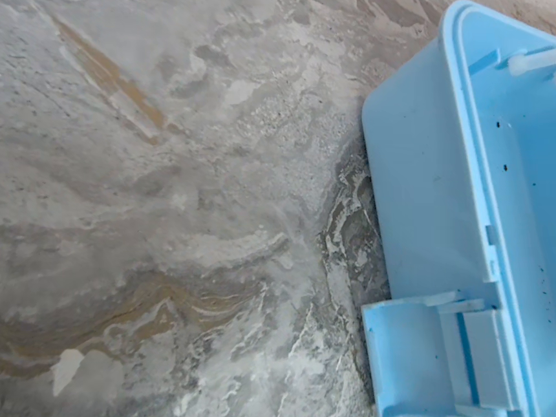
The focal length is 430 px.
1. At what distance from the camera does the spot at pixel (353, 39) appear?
~237 mm
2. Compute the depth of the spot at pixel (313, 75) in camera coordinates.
~220 mm
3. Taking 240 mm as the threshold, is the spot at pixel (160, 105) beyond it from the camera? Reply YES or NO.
NO
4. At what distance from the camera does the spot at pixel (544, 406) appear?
~238 mm
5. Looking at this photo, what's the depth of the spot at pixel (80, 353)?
~154 mm
